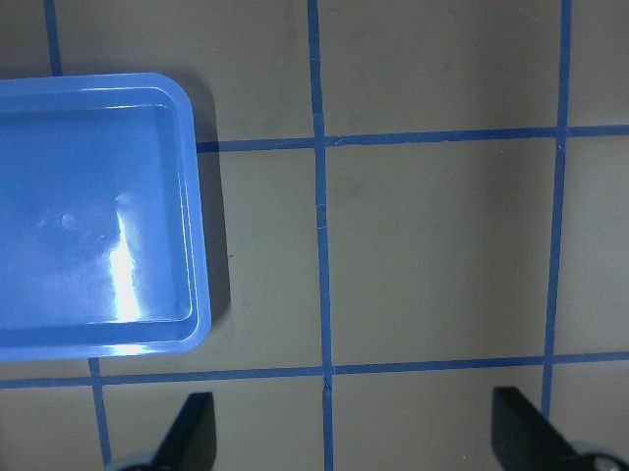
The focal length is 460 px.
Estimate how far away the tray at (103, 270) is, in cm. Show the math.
Real span ~ 26.7 cm
Edge pixels: (93, 75), (106, 356)
Span in pixels = sqrt((106 - 93)**2 + (356 - 75)**2) = 281 px
Distance from the camera = focal length * real span / span in pixels = 460 * 26.7 / 281 = 43.7 cm
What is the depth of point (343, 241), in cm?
46.5
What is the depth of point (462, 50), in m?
0.43
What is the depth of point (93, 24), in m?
0.42
